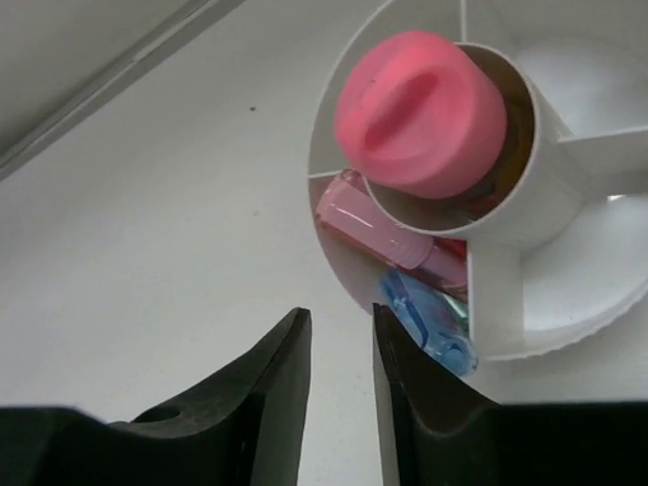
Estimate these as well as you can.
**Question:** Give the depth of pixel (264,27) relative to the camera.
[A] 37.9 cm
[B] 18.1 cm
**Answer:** A

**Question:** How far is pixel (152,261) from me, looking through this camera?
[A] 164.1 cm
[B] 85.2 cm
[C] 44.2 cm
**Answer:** C

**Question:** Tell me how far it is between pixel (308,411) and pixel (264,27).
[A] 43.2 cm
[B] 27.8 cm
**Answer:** B

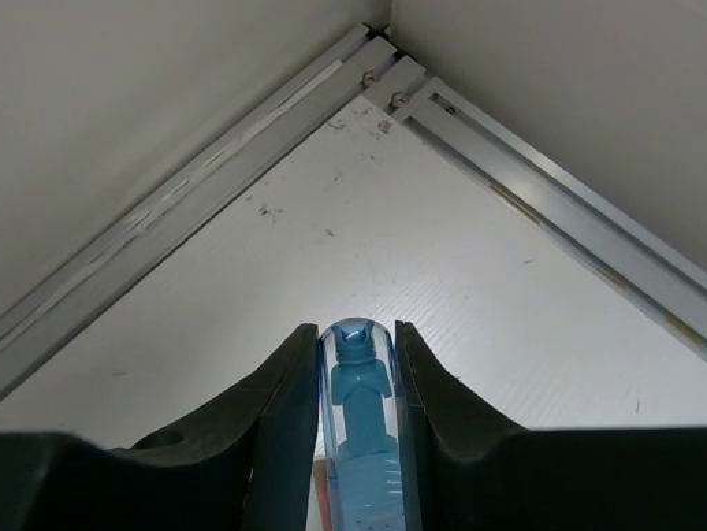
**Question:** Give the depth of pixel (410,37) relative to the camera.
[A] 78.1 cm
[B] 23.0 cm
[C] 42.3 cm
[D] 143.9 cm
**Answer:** C

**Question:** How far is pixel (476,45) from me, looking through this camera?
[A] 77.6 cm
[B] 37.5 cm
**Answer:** B

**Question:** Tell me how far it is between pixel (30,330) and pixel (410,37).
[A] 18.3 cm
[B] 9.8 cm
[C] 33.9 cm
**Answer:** C

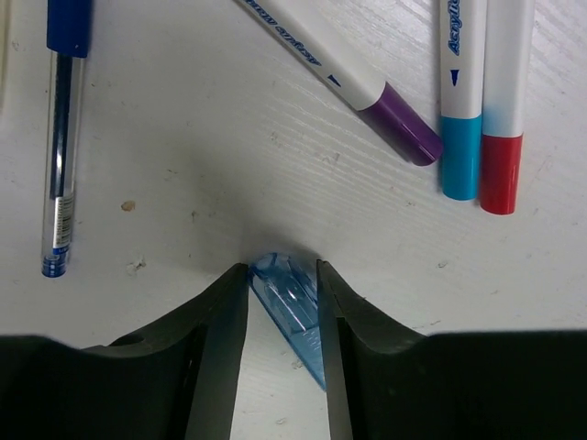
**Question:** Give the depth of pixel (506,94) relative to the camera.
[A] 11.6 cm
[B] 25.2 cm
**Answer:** A

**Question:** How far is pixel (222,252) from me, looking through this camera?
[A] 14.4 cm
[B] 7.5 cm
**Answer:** A

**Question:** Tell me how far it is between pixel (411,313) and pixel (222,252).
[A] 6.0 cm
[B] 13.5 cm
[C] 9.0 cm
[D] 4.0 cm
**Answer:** C

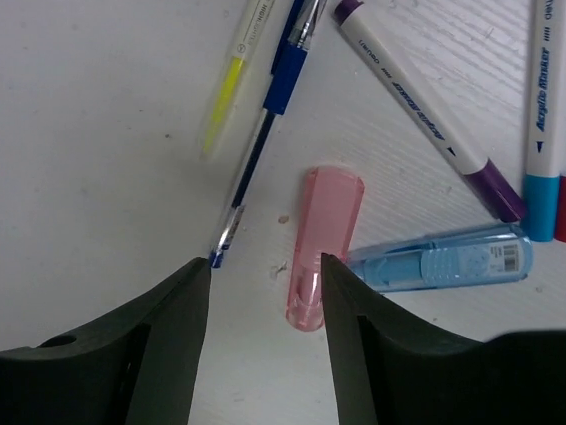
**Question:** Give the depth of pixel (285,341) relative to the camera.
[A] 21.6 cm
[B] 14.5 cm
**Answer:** A

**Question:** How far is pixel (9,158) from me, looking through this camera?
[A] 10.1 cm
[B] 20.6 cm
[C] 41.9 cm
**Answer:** B

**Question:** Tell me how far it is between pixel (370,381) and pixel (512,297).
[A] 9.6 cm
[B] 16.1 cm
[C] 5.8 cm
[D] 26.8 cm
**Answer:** B

